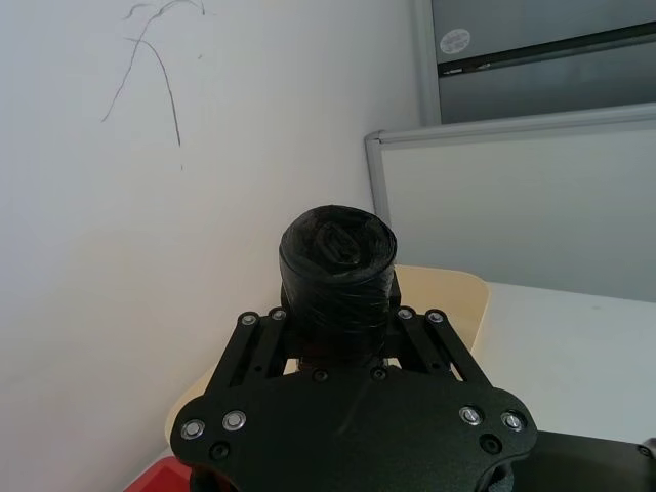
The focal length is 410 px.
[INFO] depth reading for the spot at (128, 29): 13.2 inches.
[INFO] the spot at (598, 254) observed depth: 25.9 inches.
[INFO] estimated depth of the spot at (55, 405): 14.0 inches.
